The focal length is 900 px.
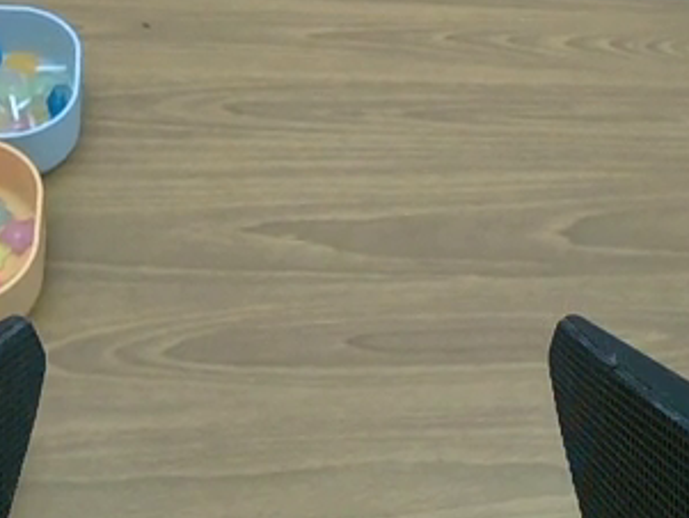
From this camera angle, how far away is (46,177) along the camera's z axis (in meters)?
0.501

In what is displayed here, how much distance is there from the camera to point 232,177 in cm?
52.5

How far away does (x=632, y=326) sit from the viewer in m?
0.515

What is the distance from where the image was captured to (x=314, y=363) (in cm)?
46.4

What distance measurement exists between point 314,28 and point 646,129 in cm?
23.8

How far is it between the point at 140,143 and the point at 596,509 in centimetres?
44.0

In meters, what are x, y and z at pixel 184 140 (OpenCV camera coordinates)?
(-0.096, -0.071, 0.533)

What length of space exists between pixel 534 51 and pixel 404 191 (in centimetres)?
17.7

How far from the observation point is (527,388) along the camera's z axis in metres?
0.479

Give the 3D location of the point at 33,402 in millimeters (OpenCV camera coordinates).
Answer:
(-51, 23, 147)

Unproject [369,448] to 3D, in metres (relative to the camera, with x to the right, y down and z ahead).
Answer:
(0.012, 0.092, 0.443)

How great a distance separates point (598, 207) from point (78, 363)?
32.6 centimetres

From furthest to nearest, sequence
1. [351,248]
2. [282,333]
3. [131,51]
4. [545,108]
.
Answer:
1. [545,108]
2. [131,51]
3. [351,248]
4. [282,333]

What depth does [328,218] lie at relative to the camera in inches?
20.44

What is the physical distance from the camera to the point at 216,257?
0.491 meters

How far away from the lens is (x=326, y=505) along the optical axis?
42.2 cm

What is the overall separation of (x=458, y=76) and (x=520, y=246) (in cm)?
14.1

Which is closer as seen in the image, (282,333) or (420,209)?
(282,333)

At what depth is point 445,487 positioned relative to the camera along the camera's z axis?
1.439 feet

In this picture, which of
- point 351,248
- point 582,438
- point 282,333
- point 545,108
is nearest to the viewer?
point 582,438

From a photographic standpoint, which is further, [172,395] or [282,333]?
[282,333]

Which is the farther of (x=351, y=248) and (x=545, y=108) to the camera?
(x=545, y=108)

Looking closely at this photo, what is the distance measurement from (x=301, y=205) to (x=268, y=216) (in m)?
0.021
